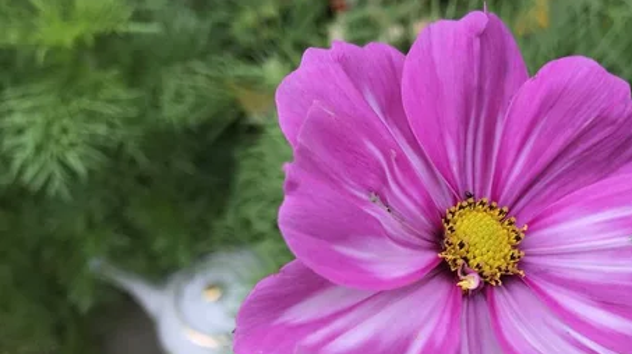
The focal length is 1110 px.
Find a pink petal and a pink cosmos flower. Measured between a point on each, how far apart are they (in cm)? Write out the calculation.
Pink petal: at (357, 172), depth ≈ 18.4 cm
Pink cosmos flower: at (477, 255), depth ≈ 19.3 cm
Gap across the image ≈ 2.5 cm
Depth gap = 19.3 - 18.4 = 0.9 cm
Straight-line distance = √(gap across the image² + depth gap²) = √(2.5² + 0.9²) = 2.7 cm
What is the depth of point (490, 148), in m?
0.196
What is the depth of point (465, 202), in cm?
19.8
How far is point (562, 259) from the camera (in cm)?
19.5
